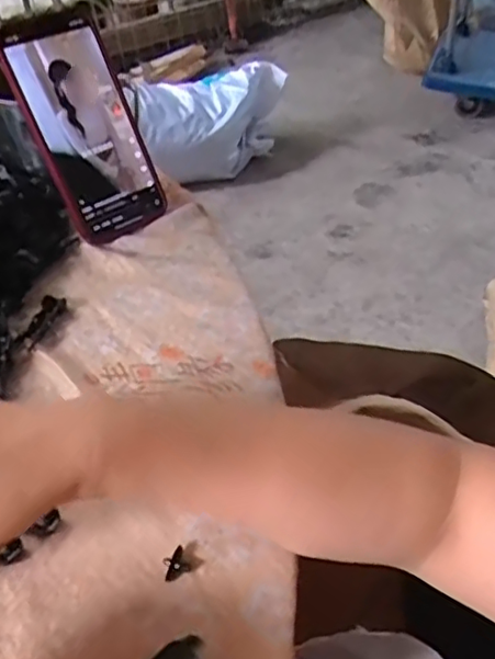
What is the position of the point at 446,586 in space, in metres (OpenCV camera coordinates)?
(0.107, 0.138, 0.338)

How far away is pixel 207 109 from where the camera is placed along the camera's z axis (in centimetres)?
142.0

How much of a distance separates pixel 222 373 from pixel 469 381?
1.361ft

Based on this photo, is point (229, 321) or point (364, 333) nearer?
point (229, 321)

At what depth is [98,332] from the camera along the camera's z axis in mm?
431

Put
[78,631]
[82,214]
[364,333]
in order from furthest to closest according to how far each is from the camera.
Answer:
[364,333]
[82,214]
[78,631]

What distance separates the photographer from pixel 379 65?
1460 millimetres

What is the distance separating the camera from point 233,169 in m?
1.53

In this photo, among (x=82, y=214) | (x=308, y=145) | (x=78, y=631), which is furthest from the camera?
(x=308, y=145)

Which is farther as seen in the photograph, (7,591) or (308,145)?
(308,145)

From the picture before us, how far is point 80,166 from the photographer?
1.555 feet

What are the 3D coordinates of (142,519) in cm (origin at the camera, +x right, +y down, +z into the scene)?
(-5.6, 10.0, 33.7)

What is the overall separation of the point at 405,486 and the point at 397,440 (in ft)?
0.10

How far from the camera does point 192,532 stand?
33.4 centimetres

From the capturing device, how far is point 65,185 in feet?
1.54

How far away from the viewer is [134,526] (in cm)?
33.5

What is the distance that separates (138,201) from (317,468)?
0.27 m

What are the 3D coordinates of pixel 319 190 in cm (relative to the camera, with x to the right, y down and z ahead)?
(17.1, -32.7, 151.8)

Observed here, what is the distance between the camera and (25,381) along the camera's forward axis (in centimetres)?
40.1

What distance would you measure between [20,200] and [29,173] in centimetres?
4.1

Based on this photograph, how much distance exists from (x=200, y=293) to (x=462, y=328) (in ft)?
3.49

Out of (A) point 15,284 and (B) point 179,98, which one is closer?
(A) point 15,284

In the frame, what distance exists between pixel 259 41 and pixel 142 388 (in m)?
1.46
